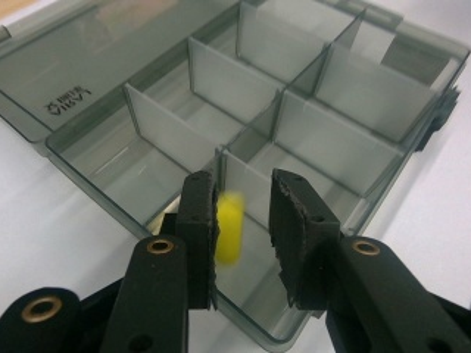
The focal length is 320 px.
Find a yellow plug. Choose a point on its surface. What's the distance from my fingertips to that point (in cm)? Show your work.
Where the fingertips would meet: at (242, 197), depth ≈ 11.4 cm
Yellow plug: at (231, 203), depth ≈ 14.8 cm
Ahead = object depth - fingertip depth = 14.8 - 11.4 = 3.4 cm
Right of the fingertips ≈ -0.2 cm
Down from the fingertips ≈ 0.5 cm
Straight-line distance = sqrt(ahead^2 + right^2 + down^2) = sqrt(3.4^2 + (-0.2)^2 + 0.5^2) = 3.4 cm
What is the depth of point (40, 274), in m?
0.154
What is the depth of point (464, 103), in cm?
21.8
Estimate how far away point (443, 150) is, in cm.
19.7
